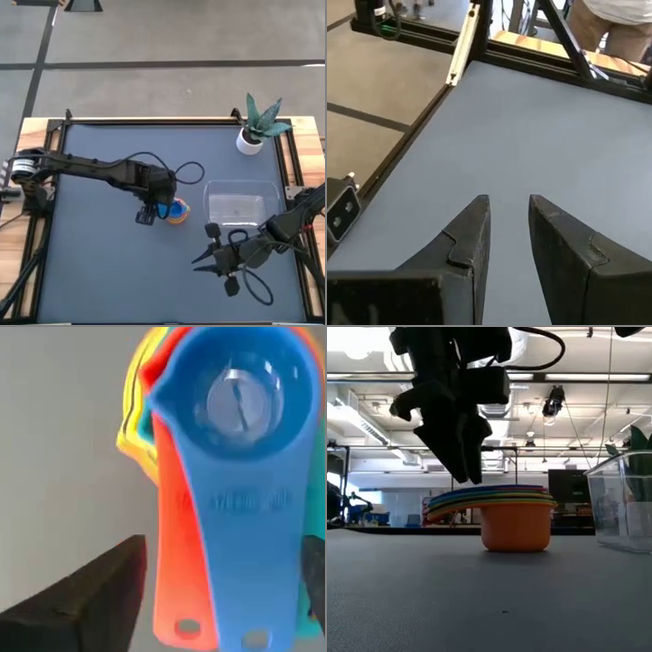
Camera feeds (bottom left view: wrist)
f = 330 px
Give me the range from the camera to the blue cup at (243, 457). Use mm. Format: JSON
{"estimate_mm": 108}
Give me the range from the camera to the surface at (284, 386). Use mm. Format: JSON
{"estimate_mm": 109}
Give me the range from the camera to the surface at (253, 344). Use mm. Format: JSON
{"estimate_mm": 108}
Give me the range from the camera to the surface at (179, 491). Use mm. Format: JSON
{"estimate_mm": 114}
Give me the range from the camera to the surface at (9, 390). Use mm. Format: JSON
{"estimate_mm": 203}
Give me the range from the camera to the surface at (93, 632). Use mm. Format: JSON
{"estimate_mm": 67}
